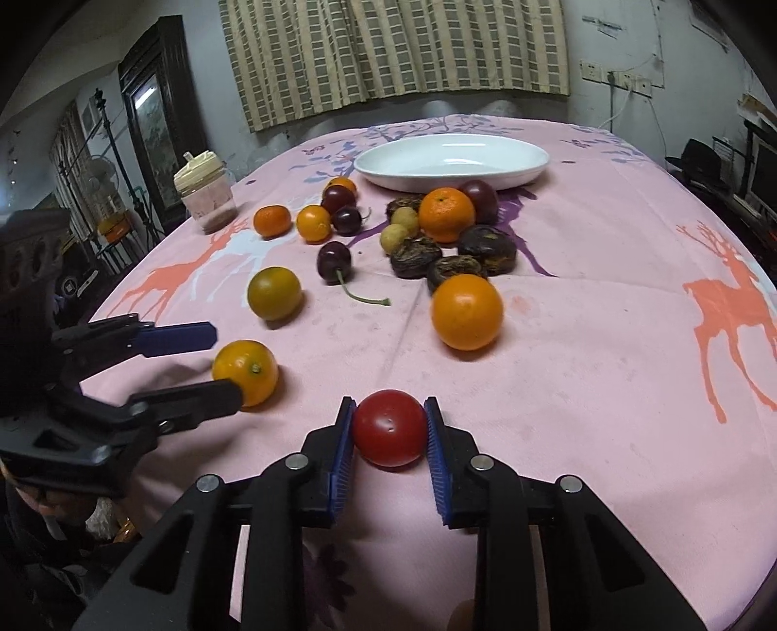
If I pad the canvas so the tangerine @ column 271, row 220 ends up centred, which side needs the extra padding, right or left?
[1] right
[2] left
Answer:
[2]
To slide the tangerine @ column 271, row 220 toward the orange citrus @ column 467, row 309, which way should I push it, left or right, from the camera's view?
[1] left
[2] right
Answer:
[2]
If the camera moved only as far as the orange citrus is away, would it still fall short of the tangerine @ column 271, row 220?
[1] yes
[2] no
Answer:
[1]
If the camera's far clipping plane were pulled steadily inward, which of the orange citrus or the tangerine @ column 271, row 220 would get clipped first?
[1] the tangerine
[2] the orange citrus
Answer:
[1]
